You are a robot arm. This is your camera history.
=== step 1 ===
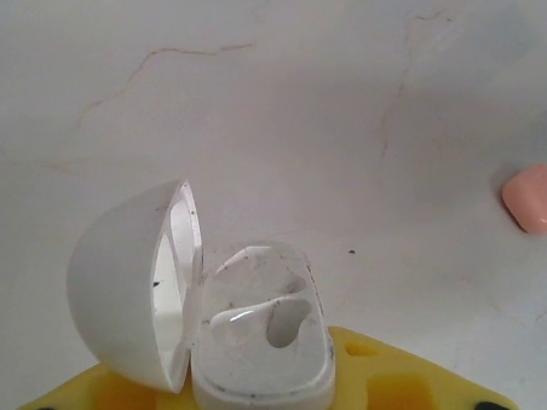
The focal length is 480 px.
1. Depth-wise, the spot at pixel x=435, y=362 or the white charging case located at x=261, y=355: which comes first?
white charging case located at x=261, y=355
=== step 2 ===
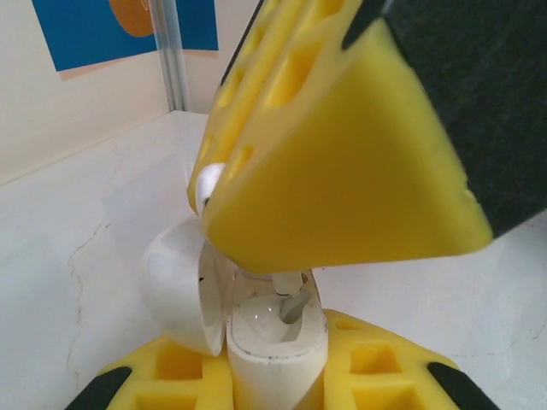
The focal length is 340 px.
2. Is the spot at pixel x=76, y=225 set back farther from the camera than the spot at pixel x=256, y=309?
yes
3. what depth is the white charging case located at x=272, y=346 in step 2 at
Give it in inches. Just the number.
2.4
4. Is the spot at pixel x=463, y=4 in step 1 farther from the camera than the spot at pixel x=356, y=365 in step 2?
yes
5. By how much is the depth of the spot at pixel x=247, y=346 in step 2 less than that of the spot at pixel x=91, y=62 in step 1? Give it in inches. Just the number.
6.7
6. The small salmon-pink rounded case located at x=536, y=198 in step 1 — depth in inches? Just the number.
13.2
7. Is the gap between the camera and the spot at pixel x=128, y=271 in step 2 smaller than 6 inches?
no
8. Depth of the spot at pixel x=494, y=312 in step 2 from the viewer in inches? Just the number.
11.0
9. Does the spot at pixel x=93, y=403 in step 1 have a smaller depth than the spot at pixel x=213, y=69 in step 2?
yes
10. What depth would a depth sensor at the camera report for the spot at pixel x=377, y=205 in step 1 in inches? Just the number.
11.3
